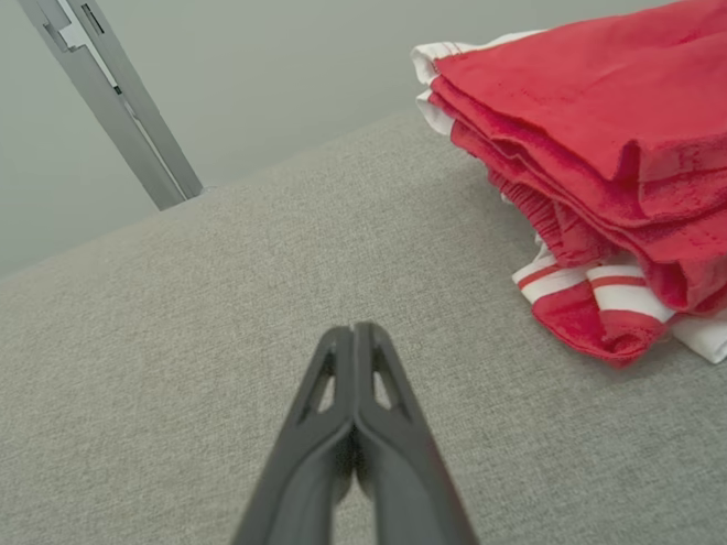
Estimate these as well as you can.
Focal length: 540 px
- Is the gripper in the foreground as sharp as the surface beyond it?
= No, the gripper looks blurrier than the surface beyond it.
- How far is point (520, 353) from me, looking through this camera, in inches?
= 8.2
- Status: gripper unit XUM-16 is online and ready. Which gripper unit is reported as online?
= The unit reported as online is XUM-16.
- So is point (202, 491) further from the camera than 20 in, would you say?
= Nope.
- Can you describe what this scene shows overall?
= A gripper points forward over a grey, fabric-like surface. A stack of folded red and white cloth items sits at the right. A plain pale backdrop rises behind, with a grey metal-looking strip at the upper left.
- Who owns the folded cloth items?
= The photo can't tell.
